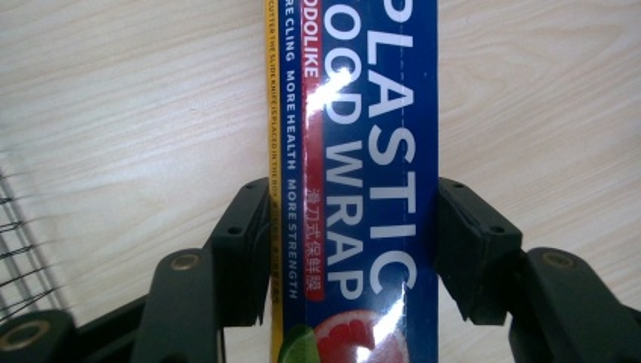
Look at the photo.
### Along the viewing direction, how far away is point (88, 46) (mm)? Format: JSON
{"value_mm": 172}

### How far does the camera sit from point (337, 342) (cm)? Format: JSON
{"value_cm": 7.6}

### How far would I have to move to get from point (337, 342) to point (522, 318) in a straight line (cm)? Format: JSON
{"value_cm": 4.0}

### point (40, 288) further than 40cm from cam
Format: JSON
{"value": false}

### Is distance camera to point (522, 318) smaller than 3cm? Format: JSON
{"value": false}

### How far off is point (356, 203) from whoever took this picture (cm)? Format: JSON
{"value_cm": 8.3}

